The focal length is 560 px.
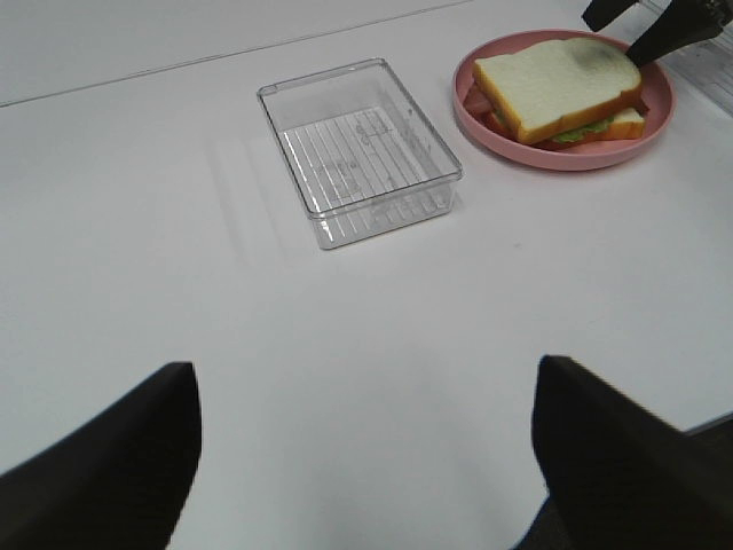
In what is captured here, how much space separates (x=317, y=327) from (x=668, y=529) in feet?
1.18

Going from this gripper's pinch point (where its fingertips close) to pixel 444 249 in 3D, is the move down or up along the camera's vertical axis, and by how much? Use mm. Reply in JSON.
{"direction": "up", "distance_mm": 32}

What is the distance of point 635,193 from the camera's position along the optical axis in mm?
499

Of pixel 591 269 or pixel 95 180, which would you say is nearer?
pixel 591 269

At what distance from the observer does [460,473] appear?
0.35m

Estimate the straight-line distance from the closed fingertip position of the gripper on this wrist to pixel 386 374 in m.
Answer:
0.28

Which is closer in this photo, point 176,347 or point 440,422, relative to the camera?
point 440,422

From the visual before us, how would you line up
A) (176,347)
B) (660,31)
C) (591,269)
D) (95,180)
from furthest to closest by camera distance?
(95,180) > (660,31) > (591,269) > (176,347)

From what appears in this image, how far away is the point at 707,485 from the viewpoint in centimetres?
7.2

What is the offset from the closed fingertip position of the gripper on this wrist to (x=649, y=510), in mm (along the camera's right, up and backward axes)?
(39, -4, 43)

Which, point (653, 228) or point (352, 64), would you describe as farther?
point (352, 64)

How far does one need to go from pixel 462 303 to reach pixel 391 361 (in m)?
0.07

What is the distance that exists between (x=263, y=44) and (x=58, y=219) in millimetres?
327

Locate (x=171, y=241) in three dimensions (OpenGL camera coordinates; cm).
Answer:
(-16.7, 0.8, -49.0)

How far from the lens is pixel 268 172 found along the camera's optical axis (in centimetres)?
54.2

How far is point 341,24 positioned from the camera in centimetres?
71.9

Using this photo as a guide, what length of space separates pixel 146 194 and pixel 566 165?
38.4cm

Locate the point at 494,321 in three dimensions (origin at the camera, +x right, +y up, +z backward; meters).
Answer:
(0.096, -0.053, -0.420)

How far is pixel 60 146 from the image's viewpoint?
585mm

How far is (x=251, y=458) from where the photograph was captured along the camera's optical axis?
1.188ft

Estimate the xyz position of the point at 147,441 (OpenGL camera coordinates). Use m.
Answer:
(-0.036, -0.032, -0.094)

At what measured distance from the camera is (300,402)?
1.264 ft

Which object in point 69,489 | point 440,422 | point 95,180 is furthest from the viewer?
point 95,180

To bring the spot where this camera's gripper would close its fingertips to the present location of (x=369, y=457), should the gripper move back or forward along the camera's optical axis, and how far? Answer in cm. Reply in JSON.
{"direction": "forward", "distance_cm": 23.8}

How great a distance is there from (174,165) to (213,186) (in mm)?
54

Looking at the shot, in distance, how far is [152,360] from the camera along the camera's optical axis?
0.41 metres

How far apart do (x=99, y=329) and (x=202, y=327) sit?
7.9 centimetres
